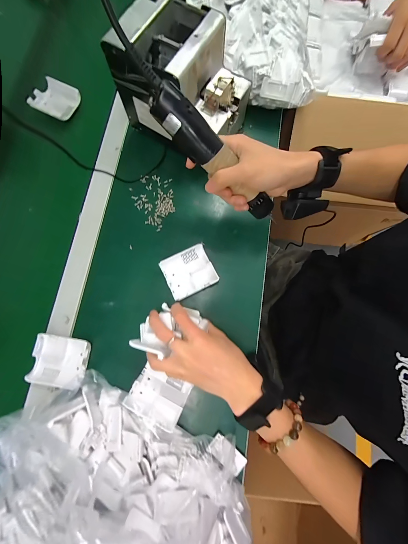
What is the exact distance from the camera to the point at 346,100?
434 millimetres

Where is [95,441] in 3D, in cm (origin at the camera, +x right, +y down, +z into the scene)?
(-15.7, 24.5, 32.5)

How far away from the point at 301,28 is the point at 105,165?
443 millimetres

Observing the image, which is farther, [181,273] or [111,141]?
[111,141]

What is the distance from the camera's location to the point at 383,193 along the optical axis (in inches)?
12.74

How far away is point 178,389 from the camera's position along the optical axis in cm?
34.1

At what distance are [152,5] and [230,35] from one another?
0.147 metres

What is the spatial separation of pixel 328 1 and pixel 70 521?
1115 mm

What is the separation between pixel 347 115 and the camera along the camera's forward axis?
459 millimetres

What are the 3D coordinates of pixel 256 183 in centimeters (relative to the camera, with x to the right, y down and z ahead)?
(6.4, -10.8, 27.5)

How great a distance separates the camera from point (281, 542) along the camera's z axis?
2.987ft

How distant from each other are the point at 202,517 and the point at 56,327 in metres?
0.324

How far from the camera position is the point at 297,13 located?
1.342 ft

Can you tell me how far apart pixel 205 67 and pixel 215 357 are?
407 mm

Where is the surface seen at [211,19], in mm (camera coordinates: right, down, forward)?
(11, -338, 302)

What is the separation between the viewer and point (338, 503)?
24.8cm

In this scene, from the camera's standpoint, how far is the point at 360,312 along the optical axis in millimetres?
279

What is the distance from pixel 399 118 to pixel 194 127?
1.543 ft

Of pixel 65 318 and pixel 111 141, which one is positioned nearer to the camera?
pixel 65 318

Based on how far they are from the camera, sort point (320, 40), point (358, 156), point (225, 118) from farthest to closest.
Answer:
point (320, 40) → point (225, 118) → point (358, 156)

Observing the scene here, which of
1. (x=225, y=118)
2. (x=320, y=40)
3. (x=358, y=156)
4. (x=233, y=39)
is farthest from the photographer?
(x=320, y=40)

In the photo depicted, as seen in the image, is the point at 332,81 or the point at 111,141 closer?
the point at 111,141

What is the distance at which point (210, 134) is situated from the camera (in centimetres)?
26.4
